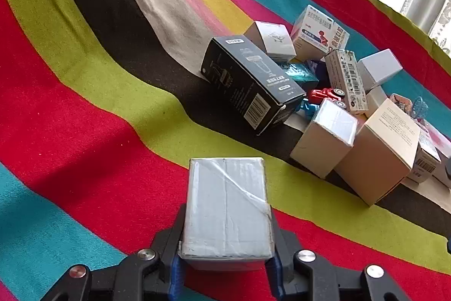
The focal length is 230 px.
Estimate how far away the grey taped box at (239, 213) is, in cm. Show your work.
Real size ≈ 3.5 cm
Edge pixels: (185, 214), (271, 213)
Size in the image = √((271 − 185)² + (214 − 213)²) = 86 px
Depth = focal length × real size / size in the image = 230 × 3.5 / 86 = 9.4 cm
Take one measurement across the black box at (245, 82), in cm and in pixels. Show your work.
Real size ≈ 5.3 cm
Edge pixels: (226, 101), (271, 58)
Size in the image = √((271 − 226)² + (101 − 58)²) = 62 px
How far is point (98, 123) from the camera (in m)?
0.126
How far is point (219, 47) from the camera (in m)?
0.177
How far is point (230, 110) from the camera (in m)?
0.195
